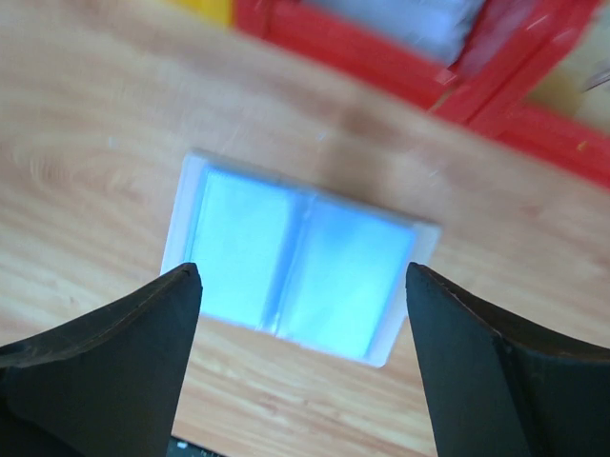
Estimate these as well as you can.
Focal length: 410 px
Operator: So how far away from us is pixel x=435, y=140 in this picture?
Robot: 23.2 cm
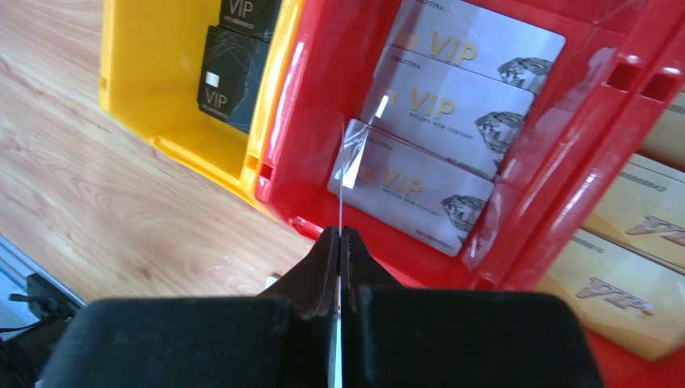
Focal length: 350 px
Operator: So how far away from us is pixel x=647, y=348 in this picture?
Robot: 18.6 cm
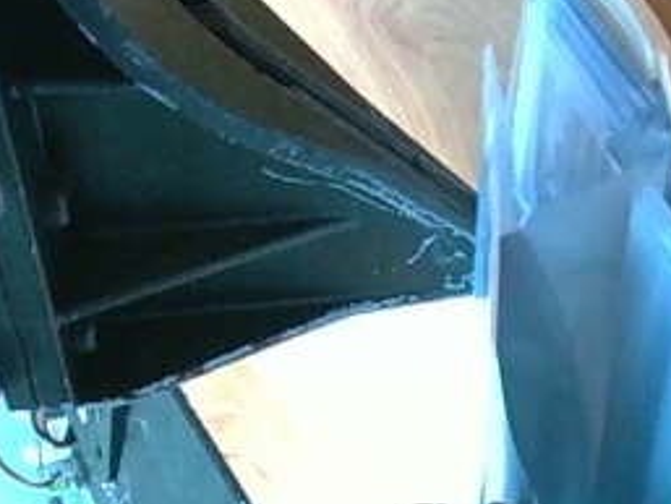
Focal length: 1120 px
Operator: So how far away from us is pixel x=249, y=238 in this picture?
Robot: 17.6 cm
